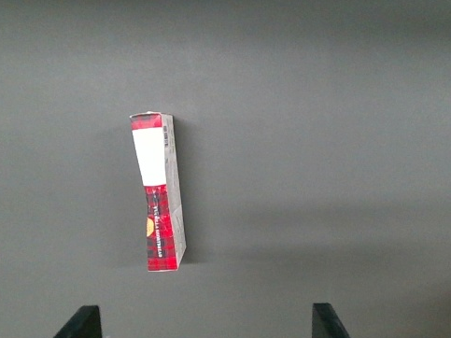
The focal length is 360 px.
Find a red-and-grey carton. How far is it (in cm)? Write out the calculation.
Location: (159, 190)
Edge pixels: (150, 112), (167, 270)
Size in pixels = √((167 - 150)² + (270 - 112)²) = 159 px
Actual size ≈ 21.3 cm
Distance = focal length · actual size / size in pixels = 360 · 21.3 / 159 = 48.2 cm
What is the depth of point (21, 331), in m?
0.58
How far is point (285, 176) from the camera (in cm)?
52.9
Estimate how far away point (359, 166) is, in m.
0.52
